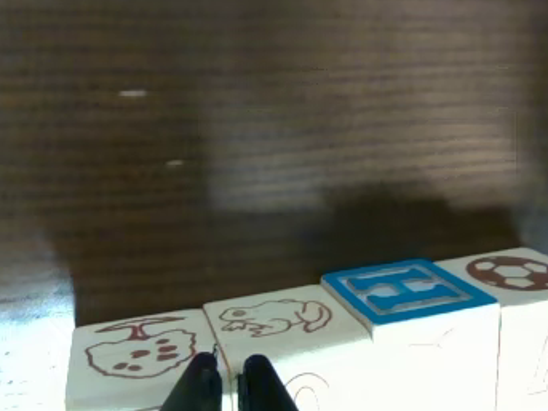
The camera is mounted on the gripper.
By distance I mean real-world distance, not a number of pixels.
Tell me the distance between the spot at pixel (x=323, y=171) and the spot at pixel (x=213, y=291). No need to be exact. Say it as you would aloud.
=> four centimetres
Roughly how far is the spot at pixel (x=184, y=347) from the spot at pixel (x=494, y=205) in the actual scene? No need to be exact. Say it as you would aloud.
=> nine centimetres
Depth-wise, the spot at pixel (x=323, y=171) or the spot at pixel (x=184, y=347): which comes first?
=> the spot at pixel (x=184, y=347)
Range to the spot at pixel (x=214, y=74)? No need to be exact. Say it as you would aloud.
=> eleven centimetres
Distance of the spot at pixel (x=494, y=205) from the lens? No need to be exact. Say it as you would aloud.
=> fifteen centimetres
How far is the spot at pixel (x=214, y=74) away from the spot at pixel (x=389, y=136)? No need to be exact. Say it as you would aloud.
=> five centimetres
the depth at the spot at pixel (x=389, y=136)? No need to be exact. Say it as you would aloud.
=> thirteen centimetres
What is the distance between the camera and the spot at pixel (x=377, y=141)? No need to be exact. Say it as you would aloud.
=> thirteen centimetres
